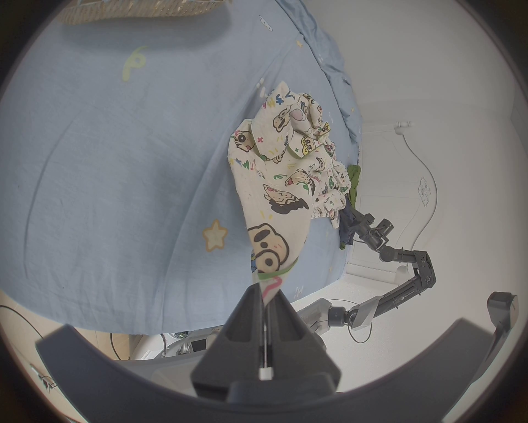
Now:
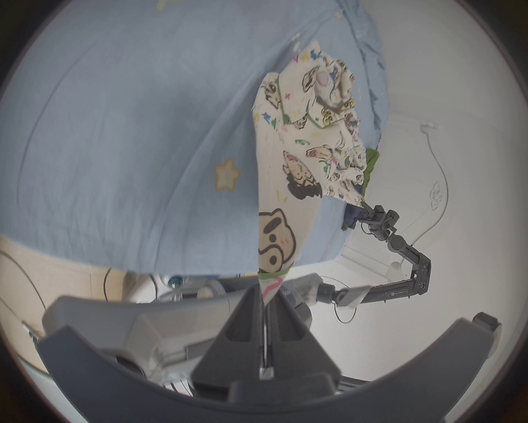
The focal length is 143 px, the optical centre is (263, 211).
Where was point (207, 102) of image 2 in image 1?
[185, 173]
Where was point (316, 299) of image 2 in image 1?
[328, 325]
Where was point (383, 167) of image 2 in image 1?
[367, 178]
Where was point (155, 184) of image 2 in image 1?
[151, 258]
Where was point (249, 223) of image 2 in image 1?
[243, 272]
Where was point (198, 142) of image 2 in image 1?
[184, 213]
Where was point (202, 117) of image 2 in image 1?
[183, 189]
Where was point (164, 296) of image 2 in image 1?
[173, 346]
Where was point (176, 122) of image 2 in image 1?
[160, 199]
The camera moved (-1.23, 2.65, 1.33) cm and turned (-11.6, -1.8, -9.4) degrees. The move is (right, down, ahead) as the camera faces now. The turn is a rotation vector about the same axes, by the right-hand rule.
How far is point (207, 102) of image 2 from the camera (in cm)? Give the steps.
In image 1: (185, 173)
Lens distortion: too large to triangulate
Estimated depth ~ 10.9 cm
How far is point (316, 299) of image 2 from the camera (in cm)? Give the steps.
In image 1: (328, 325)
Lens distortion: too large to triangulate
Estimated depth ~ 50.1 cm
